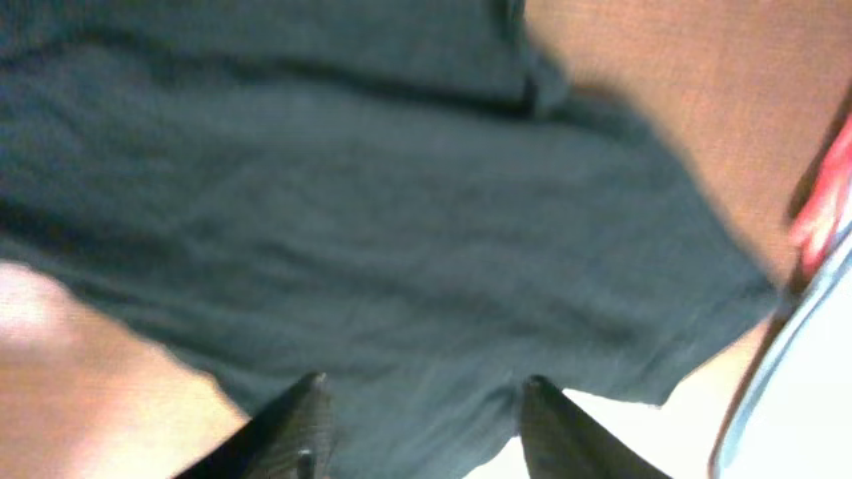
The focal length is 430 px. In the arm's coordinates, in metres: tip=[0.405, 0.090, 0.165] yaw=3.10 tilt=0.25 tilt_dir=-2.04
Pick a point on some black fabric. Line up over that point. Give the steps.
Black fabric: pixel (321, 184)
Going straight down, the gripper lands at: (393, 237)
Error right in the image ≈ -0.041 m
Error up in the image ≈ 0.033 m
Image right, in the arm's axes = (cos(yaw), sin(yaw)) = (cos(3.10), sin(3.10)) = (-0.999, 0.042)
Image up, in the arm's axes = (-sin(yaw), cos(yaw)) = (-0.042, -0.999)
Move = error right × image right + error up × image up = -0.041 × (-0.999, 0.042) + 0.033 × (-0.042, -0.999) = (0.040, -0.035) m
New position = tip + move = (0.405, 0.090) + (0.040, -0.035) = (0.445, 0.055) m
Distance to move = √(0.040² + (-0.035)²) = 0.053 m
Already lined up (within 0.02 m)? 0.053 ≥ 0.02, so no
